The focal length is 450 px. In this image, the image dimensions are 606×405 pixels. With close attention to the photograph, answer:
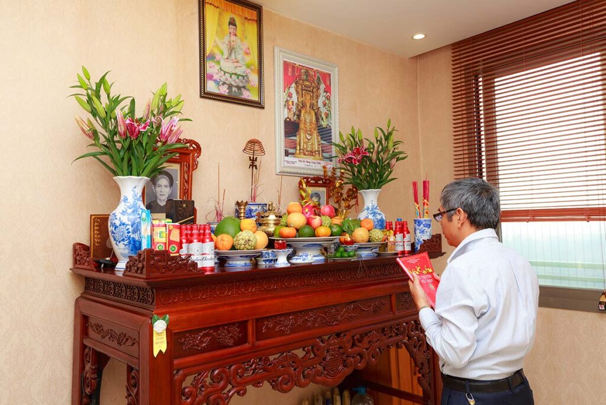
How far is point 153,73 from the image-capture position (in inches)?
94.2

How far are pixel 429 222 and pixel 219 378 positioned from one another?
1567mm

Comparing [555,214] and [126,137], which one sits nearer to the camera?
[126,137]

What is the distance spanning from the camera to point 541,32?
319cm

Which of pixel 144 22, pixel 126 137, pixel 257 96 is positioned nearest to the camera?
pixel 126 137

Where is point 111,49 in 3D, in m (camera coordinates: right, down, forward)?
(-0.96, -0.77, 2.26)

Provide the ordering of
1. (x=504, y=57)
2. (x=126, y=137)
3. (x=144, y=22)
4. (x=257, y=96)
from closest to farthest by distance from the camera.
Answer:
(x=126, y=137) → (x=144, y=22) → (x=257, y=96) → (x=504, y=57)

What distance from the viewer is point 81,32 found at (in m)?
2.17

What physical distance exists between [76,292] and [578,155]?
3150mm

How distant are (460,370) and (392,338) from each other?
2.59 ft

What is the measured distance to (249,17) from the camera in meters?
2.78

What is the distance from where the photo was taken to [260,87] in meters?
2.83

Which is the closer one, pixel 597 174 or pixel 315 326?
pixel 315 326

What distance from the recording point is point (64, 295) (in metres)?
2.06

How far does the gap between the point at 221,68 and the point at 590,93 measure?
2424mm

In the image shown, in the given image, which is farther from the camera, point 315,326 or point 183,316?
point 315,326

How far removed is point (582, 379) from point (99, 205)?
124 inches

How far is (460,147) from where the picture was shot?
3.66m

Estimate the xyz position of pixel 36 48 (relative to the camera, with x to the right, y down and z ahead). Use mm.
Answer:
(-1210, -697, 2033)

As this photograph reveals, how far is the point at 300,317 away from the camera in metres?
2.00

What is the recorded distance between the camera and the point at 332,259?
2268mm

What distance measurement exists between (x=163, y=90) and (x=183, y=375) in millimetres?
1207

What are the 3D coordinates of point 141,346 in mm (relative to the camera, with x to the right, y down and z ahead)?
(-576, 511, 1595)
